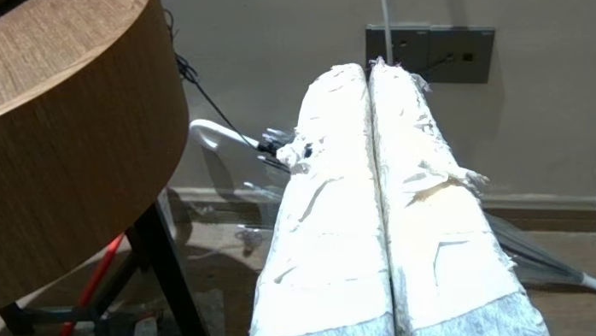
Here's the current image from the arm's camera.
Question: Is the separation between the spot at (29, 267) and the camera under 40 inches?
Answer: yep

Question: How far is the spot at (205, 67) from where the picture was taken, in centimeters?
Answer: It's roughly 81.5 centimeters from the lens.

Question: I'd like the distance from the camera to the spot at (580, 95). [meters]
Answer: 0.773 meters, roughly.

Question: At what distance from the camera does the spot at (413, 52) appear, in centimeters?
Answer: The spot at (413, 52) sits about 74.9 centimeters away.

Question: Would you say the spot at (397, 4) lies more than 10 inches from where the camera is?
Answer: yep

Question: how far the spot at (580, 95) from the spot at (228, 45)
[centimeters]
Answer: Just about 51.5 centimeters.

